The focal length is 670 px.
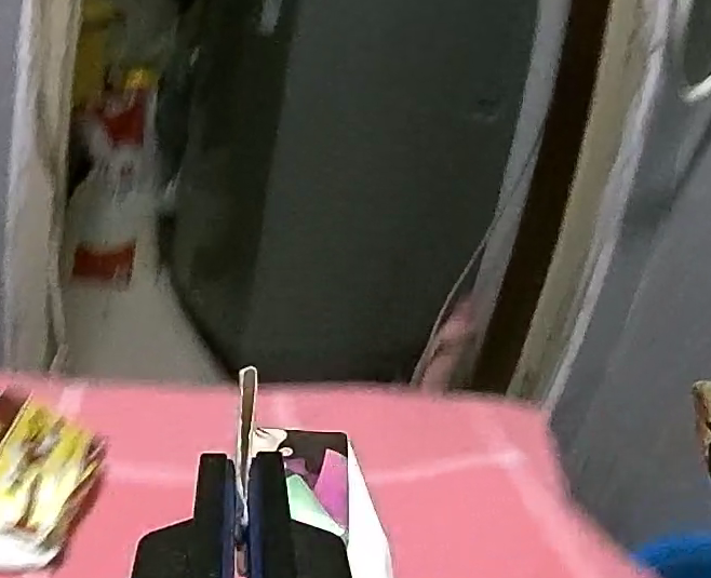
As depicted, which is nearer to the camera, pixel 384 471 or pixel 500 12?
pixel 384 471

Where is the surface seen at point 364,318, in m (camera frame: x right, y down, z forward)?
(0.018, 0.054, 1.249)

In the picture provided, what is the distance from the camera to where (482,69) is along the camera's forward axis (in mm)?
1155

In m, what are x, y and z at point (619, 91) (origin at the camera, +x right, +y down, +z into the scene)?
(0.369, -0.265, 0.830)

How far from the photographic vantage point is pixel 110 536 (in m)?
0.23

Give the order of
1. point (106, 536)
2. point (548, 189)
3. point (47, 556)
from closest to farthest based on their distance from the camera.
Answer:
point (47, 556)
point (106, 536)
point (548, 189)

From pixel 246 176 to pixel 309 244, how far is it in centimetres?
16.5

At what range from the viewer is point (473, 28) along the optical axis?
1112 mm

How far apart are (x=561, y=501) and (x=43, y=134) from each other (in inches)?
21.29

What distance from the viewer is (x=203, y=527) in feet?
0.31

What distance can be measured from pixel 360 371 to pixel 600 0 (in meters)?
0.81

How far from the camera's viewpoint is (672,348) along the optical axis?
0.89 metres

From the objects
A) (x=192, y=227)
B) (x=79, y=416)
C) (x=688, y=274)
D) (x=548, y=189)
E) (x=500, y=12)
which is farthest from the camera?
(x=192, y=227)

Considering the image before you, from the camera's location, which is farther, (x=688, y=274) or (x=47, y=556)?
(x=688, y=274)

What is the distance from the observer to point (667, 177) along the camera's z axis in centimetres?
88.6

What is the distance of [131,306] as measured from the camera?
57.59 inches

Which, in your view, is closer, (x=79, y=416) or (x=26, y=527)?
(x=26, y=527)

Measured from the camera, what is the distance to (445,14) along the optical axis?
1.07 metres

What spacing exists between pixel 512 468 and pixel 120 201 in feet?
4.48

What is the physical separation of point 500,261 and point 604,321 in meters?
0.29

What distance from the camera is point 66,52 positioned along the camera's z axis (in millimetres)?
561

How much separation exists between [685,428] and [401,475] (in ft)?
2.39

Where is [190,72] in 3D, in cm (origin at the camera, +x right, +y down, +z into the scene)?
(-36.4, -49.8, 143.1)
